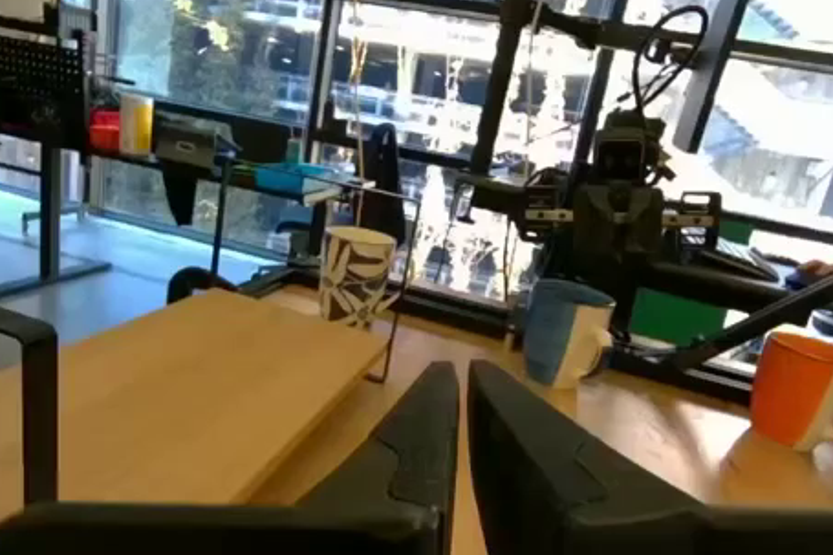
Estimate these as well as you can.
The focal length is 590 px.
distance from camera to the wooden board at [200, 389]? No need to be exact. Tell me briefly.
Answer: 16 in or so.
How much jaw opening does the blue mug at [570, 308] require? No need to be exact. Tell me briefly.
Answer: 3 in or so.
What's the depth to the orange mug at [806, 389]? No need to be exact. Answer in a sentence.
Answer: It's 23 in away.
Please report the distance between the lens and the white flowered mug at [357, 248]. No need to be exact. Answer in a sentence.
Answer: The depth is 26 in.
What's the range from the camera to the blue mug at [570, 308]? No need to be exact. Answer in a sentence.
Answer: It's about 24 in away.
